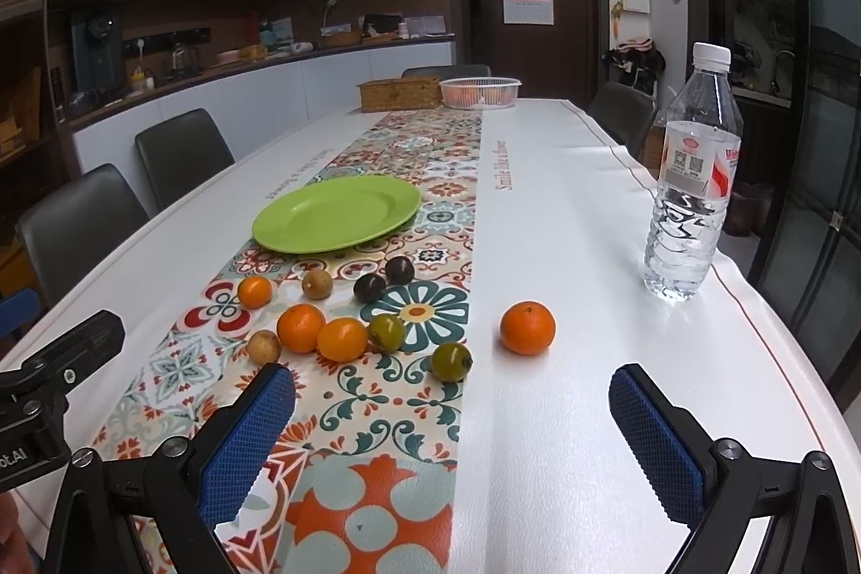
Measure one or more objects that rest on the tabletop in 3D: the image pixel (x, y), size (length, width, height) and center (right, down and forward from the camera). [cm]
1. orange tangerine: [528, 328], [3.6, 2.8, 3.2], [7.0, 3.4, 27.0] cm

